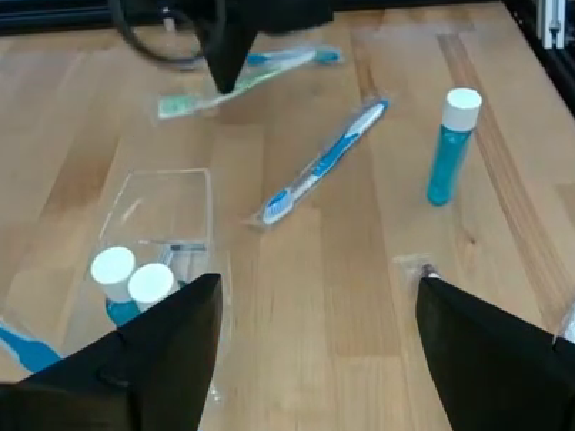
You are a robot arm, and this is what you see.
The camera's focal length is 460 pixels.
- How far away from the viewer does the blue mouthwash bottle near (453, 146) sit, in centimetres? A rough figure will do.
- The camera is 33 cm from the blue mouthwash bottle near (453, 146).
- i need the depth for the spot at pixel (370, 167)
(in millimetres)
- It's about 398 mm away.
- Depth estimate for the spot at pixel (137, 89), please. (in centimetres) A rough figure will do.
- About 49 cm from the camera.
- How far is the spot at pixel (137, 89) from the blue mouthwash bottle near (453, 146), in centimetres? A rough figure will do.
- Best guess: 34 cm.
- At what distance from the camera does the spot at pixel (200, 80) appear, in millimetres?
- It's about 495 mm away.
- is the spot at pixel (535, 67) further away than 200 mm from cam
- Yep
